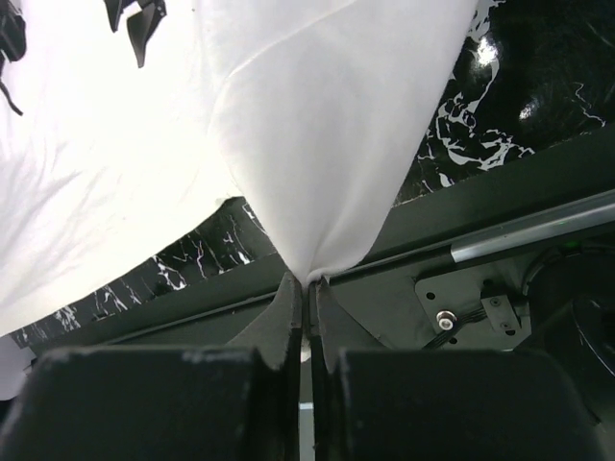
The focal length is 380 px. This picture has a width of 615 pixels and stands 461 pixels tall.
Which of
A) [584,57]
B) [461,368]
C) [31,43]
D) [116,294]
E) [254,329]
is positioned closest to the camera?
[461,368]

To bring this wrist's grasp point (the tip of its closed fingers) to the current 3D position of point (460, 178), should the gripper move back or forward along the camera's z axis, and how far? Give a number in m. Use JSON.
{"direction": "forward", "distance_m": 0.086}

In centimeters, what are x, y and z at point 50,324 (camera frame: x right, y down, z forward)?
(-41.1, 14.1, 58.6)

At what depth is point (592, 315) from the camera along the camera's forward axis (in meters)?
0.14

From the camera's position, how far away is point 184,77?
286mm

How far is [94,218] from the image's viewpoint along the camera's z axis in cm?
39.4

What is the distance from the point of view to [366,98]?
0.21 m

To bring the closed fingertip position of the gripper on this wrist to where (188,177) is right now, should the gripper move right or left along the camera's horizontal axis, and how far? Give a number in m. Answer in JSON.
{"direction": "left", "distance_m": 0.104}

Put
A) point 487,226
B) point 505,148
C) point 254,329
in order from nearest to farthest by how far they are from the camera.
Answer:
point 254,329
point 505,148
point 487,226

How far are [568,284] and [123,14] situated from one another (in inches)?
13.82

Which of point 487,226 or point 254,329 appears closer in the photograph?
point 254,329

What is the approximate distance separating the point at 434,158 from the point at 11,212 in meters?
0.48

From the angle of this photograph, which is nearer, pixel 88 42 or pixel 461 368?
pixel 461 368

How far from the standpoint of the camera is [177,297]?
415 millimetres

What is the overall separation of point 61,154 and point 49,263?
0.436 feet

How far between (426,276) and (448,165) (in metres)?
0.08

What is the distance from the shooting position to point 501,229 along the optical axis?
243mm

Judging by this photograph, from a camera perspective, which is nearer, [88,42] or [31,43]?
[88,42]

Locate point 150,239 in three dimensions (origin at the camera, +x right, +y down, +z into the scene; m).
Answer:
(-0.162, 0.005, 0.378)

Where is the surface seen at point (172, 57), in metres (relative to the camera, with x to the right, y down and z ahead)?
(-0.106, -0.135, 0.284)

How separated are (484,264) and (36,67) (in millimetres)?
427

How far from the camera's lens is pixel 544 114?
203 mm

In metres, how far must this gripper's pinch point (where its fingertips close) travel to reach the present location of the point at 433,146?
0.14

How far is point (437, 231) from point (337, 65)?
0.13 m

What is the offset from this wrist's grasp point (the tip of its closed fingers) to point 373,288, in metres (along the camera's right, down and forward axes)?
(0.051, 0.023, 0.148)

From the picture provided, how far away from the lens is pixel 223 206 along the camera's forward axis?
0.33 meters

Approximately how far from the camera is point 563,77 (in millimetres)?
192
